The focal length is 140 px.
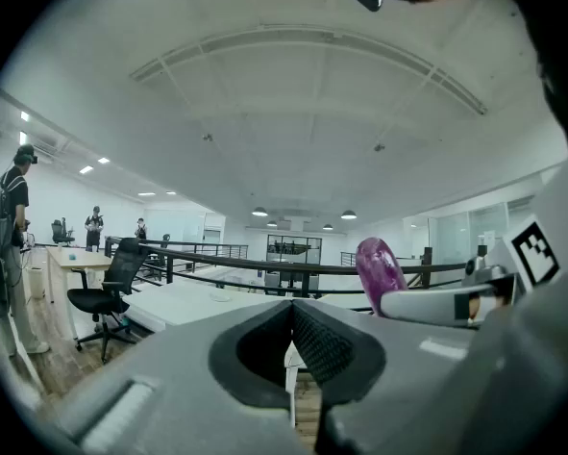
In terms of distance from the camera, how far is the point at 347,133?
2.690 metres

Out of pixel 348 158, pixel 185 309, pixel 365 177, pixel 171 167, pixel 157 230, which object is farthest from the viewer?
pixel 157 230

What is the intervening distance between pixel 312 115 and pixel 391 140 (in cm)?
182.1

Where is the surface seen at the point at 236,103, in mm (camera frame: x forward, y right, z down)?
(2232, -918, -2363)

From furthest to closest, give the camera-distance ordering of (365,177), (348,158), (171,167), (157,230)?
(157,230), (365,177), (348,158), (171,167)

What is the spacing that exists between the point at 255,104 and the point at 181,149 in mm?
1895

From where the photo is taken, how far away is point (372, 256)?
144 mm

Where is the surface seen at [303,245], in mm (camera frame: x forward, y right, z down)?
(7769, 1040, 994)

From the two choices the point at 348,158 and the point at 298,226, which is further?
the point at 298,226

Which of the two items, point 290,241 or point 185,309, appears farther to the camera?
point 290,241

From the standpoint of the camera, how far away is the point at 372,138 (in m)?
2.602

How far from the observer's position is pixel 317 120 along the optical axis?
8.367 feet

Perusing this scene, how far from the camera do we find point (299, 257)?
7671 mm

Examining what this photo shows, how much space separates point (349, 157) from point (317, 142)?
951mm

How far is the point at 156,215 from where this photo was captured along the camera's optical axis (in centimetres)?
569.0

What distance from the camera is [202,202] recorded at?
4.076 meters

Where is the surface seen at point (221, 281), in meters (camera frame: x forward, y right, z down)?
(1.283, -0.600, 0.511)

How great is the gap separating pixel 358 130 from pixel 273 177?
3.190 metres

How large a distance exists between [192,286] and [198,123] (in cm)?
344.2

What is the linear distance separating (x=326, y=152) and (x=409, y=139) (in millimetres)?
2017

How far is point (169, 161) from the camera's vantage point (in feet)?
8.295

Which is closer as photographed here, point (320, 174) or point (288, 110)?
point (288, 110)

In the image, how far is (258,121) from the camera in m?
2.758
